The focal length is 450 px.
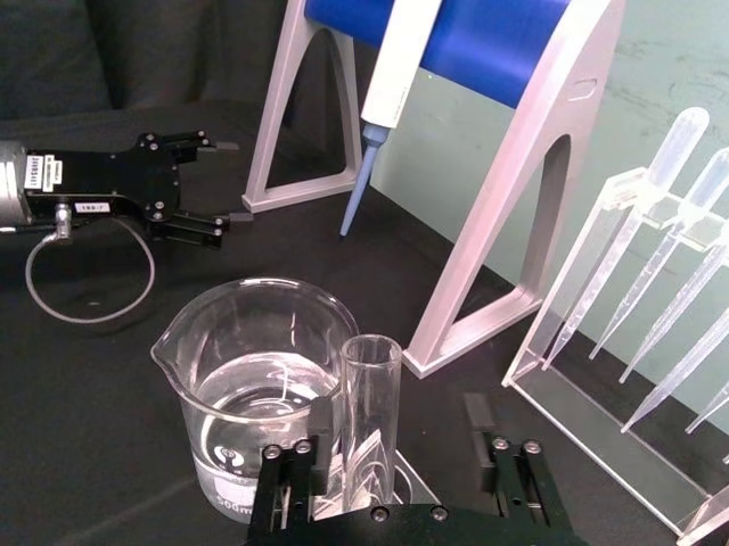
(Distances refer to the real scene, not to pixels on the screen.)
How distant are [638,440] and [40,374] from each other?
448mm

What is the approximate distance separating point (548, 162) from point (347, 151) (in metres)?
0.304

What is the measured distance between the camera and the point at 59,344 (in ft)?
1.138

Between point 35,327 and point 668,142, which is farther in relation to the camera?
point 35,327

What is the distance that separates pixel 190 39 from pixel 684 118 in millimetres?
698

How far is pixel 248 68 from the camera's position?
0.759m

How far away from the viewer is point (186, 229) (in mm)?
336

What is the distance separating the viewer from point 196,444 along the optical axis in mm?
218

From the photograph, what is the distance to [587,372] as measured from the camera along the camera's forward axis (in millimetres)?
394

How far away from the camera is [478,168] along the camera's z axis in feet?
2.671

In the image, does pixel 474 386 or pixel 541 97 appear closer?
pixel 541 97

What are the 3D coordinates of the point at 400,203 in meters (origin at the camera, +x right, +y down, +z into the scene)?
(0.081, -0.158, 1.001)

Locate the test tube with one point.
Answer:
(370,411)

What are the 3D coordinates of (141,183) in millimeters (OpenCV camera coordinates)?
(-164, -67, 330)

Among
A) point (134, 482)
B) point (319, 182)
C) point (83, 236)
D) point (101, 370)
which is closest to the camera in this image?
point (134, 482)

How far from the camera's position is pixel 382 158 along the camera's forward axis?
98.5 centimetres

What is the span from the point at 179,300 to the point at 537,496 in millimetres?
350

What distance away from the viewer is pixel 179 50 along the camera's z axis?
0.697 m
